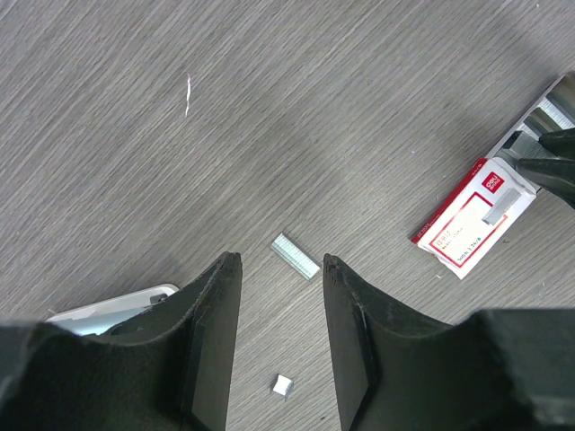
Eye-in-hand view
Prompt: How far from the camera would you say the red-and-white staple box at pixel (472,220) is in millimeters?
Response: 216 millimeters

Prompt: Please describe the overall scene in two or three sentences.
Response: Two dark gripper fingers reach over a grey surface towards a small, ridged, silvery strip, with a smaller pale piece lying nearby. To the right, a red-and-white box is touched by other black fingers at the edge of the view. A pale object with a rounded corner is partly hidden at the lower left.

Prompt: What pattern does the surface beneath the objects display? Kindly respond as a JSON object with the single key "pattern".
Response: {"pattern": "wood grain"}

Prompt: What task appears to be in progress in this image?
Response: Picking up a loose strip of staples

